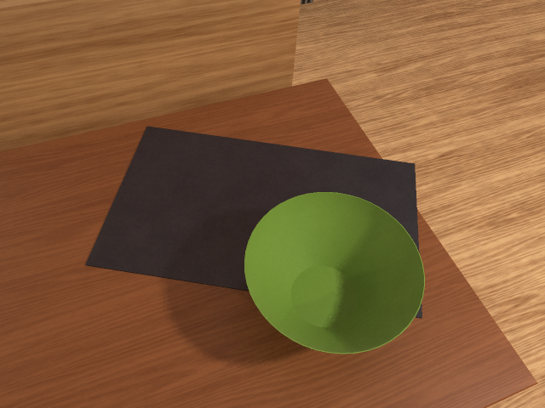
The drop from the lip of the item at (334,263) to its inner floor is 10.0 cm.
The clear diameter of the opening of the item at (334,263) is 23.3 cm.
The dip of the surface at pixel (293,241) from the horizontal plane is 52°.
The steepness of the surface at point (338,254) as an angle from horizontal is 49°.
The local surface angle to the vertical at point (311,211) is 29°.
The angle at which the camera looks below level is 54°.
